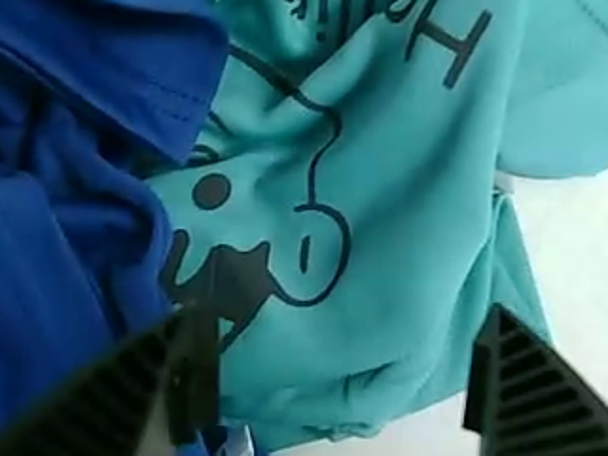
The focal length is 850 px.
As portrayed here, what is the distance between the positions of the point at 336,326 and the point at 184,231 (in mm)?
51

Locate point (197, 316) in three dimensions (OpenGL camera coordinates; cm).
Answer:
(-1.6, -1.4, -13.0)

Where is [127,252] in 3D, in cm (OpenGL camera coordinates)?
(-4.5, -0.6, -21.7)

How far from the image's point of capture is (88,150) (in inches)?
8.46

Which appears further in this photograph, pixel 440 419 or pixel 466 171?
pixel 440 419

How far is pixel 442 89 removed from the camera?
19.3 centimetres

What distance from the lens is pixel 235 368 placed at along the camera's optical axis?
0.23 m

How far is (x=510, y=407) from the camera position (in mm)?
106

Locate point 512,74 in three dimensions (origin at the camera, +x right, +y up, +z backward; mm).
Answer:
(45, 33, -188)

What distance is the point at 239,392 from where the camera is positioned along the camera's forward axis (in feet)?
0.76

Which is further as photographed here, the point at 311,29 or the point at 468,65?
the point at 311,29

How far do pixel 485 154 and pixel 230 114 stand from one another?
0.07 metres

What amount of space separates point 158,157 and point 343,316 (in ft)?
0.22

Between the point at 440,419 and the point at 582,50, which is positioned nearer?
the point at 582,50

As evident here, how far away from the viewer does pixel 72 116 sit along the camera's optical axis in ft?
0.72

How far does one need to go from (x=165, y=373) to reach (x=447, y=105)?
0.345 ft

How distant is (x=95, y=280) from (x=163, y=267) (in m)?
0.02

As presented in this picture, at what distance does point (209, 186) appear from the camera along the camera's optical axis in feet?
0.78

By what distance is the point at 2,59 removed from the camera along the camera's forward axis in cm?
21.4

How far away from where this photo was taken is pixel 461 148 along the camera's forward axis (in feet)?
0.64
